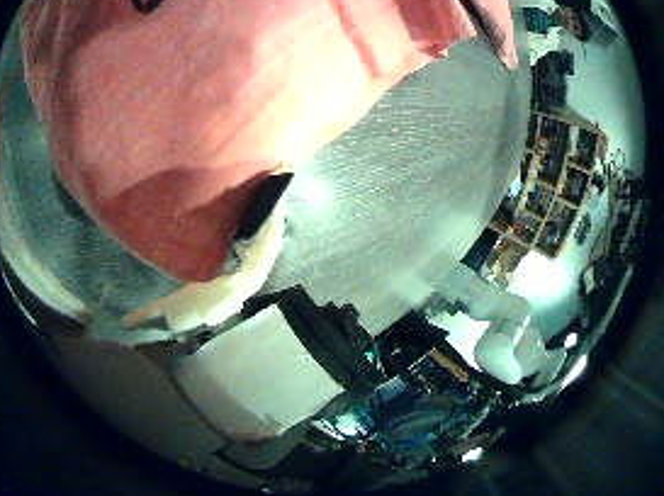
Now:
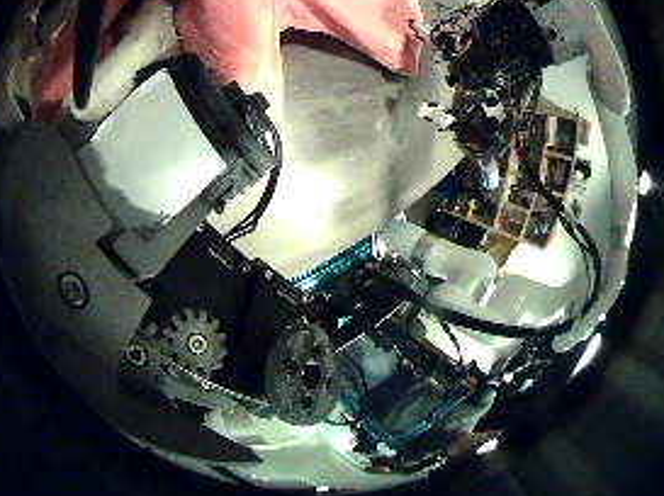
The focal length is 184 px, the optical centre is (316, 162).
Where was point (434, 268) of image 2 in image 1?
[478, 315]
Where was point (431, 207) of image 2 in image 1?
hidden
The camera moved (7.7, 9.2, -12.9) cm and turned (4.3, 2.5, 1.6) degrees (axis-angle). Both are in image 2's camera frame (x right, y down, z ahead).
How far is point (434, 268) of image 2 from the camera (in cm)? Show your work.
Match in image 1: (478, 315)
Lens distortion: too large to triangulate
Depth by eye ≈ 33.7 cm
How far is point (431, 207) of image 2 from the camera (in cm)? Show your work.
Match in image 1: hidden, so can't triangulate
Depth by eye ≈ 208.6 cm
